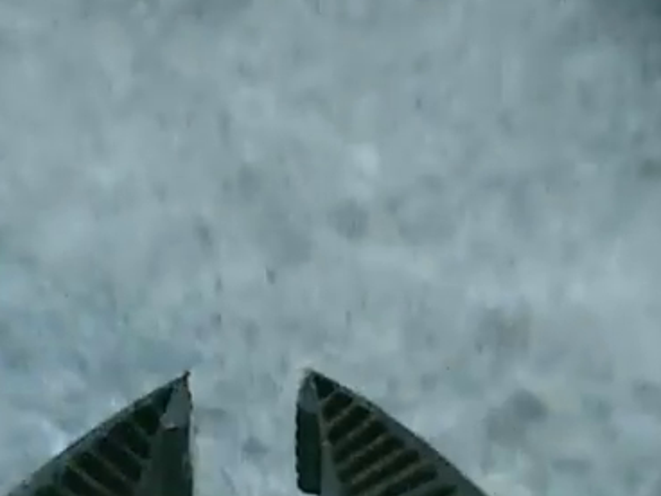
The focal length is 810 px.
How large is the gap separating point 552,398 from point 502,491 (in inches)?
0.77

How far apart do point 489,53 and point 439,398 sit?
0.07m

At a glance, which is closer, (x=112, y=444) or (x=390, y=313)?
(x=112, y=444)

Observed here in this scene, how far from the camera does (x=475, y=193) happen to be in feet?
0.55

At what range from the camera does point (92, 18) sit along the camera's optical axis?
181 mm

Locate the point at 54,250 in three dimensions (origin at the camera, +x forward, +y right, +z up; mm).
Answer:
(163, -57, 0)

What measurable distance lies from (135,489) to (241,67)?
10.1 cm

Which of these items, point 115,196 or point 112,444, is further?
point 115,196

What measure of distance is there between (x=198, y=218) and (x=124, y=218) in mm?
15

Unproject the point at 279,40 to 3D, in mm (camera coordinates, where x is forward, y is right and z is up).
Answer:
(179, -11, 45)

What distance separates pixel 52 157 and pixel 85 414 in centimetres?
5.6

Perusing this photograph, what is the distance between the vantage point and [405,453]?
0.11m

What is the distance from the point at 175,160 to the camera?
0.555 ft

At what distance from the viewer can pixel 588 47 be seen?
0.18 metres

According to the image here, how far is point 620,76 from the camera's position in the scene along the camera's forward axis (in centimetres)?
17.5

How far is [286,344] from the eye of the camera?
0.16 meters

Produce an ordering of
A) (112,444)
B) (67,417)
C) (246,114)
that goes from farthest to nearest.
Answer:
(246,114) > (67,417) > (112,444)

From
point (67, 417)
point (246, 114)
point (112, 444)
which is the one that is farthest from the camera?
point (246, 114)

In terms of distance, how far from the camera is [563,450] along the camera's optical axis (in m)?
0.15

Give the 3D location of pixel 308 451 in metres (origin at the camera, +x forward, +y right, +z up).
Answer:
(0.125, -0.003, -0.031)

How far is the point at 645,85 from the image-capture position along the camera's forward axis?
6.88 inches

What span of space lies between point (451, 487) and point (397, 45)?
0.345 ft
